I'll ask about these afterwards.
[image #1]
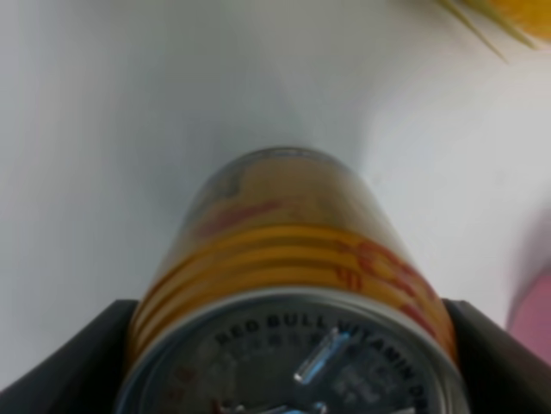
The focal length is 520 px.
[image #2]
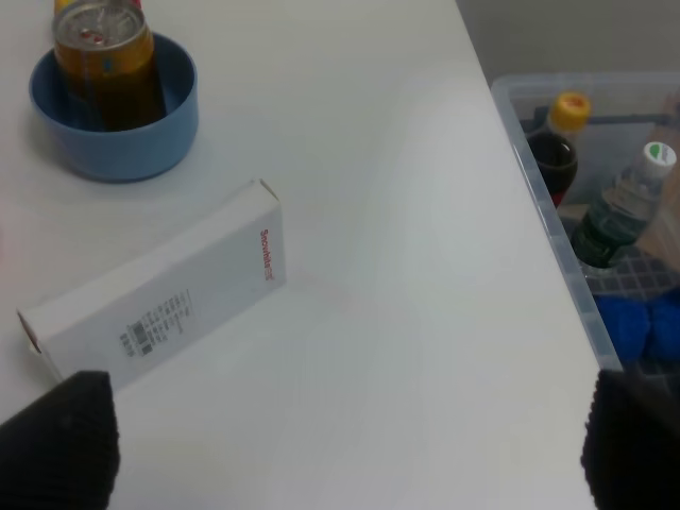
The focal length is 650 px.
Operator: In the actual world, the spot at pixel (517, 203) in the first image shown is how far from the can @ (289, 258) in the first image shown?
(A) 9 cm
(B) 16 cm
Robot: (B)
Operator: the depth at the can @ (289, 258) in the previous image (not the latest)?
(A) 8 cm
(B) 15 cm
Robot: (A)
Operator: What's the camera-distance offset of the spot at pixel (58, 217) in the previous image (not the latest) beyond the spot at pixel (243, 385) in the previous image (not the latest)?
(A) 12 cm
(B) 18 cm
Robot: (A)
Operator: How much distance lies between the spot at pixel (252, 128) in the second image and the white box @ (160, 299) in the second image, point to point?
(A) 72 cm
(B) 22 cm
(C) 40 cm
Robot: (B)
